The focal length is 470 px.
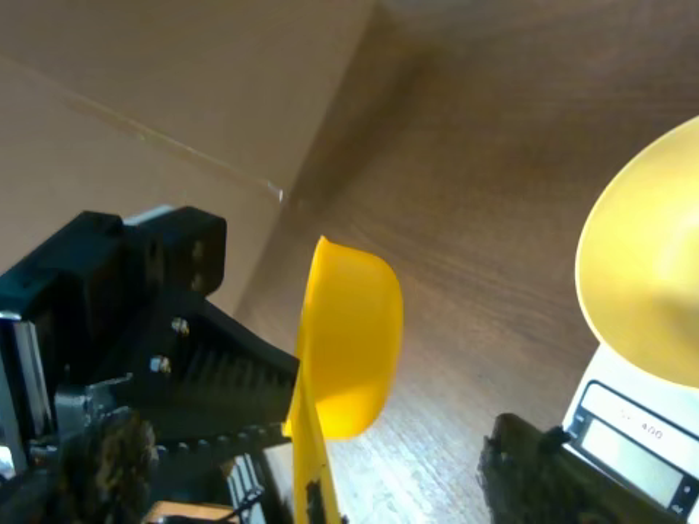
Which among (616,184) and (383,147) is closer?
(616,184)

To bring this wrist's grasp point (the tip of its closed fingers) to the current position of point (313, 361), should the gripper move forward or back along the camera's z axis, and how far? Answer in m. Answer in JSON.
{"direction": "forward", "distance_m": 0.042}

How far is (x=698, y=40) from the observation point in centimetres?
32.8

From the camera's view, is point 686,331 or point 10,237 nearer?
point 686,331

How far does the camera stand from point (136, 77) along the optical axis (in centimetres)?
79.8

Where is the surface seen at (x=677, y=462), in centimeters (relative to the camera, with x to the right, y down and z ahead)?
(15.5, 9.5, 23.1)

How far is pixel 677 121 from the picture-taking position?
0.318 meters

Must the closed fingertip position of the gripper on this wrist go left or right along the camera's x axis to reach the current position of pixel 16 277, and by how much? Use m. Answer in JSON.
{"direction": "left", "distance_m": 0.088}

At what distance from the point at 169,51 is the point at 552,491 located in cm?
90.5

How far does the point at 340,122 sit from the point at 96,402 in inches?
30.30

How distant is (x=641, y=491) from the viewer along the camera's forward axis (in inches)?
9.52

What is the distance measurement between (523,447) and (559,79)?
0.420 metres

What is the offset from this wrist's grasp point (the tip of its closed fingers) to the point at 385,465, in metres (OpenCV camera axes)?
(0.037, 0.149, 0.333)

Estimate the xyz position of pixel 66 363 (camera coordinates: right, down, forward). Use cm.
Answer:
(-8.6, 3.1, 13.8)

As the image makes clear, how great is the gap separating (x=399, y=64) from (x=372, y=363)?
667mm

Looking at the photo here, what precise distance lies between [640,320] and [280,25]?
821 mm

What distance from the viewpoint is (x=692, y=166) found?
0.227m

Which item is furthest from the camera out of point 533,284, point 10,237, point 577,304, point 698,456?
point 10,237

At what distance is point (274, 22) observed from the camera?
85.1cm

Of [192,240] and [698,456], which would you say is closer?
[192,240]

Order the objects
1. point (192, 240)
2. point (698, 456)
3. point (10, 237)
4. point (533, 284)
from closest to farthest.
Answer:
point (192, 240) → point (698, 456) → point (533, 284) → point (10, 237)

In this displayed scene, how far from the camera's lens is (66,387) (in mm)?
134

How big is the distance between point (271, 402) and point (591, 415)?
204 mm

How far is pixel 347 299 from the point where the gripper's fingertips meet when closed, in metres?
0.054

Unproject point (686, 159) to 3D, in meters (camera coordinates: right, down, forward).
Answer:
(0.155, -0.047, 0.226)

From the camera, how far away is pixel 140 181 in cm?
84.4

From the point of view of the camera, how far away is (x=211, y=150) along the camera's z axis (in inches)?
34.42
